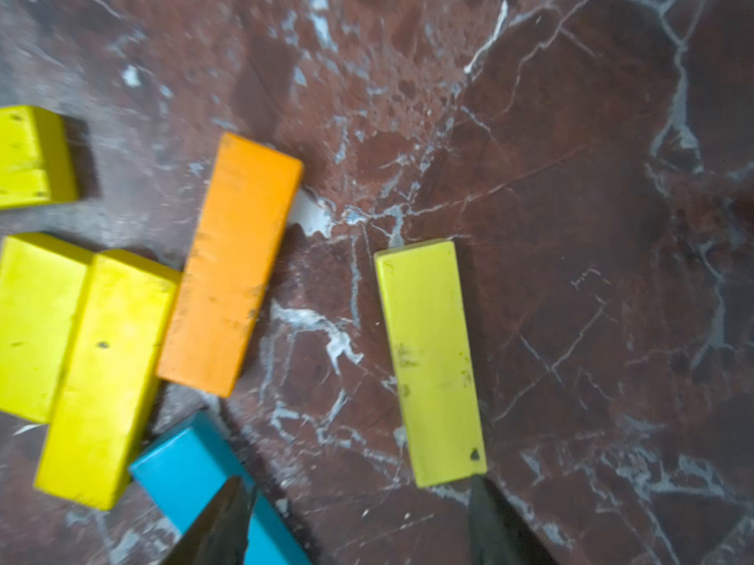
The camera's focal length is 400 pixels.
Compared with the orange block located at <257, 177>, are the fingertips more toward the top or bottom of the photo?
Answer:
bottom
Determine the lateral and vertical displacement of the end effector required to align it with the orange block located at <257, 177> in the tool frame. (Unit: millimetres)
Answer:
left 35, up 52
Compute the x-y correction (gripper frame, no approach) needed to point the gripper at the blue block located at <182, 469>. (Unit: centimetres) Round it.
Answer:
left 7, down 4
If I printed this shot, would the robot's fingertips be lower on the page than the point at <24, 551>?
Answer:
no
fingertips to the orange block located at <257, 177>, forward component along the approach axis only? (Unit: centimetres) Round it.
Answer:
7
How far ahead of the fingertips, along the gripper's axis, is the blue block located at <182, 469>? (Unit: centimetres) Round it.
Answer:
4
